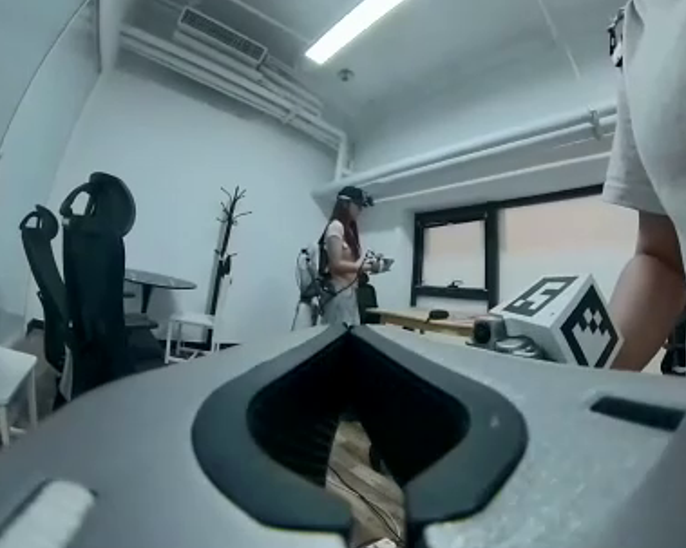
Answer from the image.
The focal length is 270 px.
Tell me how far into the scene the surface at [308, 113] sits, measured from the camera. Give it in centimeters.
around 278.2 cm
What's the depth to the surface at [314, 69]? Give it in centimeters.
around 259.4 cm
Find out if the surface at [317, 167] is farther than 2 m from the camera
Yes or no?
yes
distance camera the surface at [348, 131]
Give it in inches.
around 133.5 in
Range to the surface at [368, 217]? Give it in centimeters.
around 348.0 cm
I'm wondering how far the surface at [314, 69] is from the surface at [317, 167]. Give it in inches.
around 50.5 in
